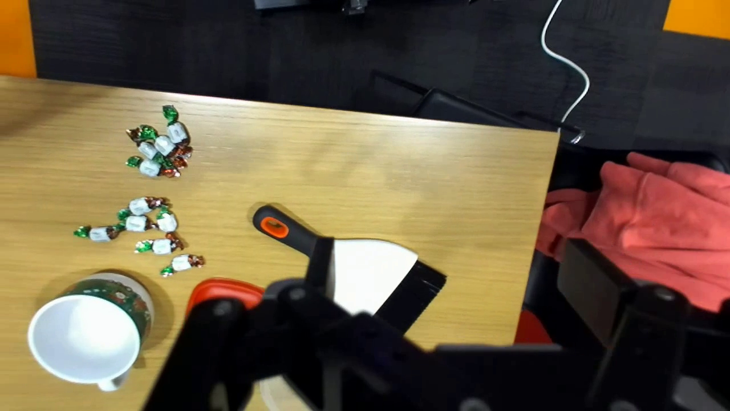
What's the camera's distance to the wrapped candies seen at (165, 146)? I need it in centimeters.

51.8 centimetres.

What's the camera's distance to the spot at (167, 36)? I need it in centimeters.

116.1 centimetres.

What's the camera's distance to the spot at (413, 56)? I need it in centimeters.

127.9 centimetres.

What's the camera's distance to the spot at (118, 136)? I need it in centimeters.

52.0 centimetres.

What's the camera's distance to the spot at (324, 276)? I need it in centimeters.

12.7 centimetres.

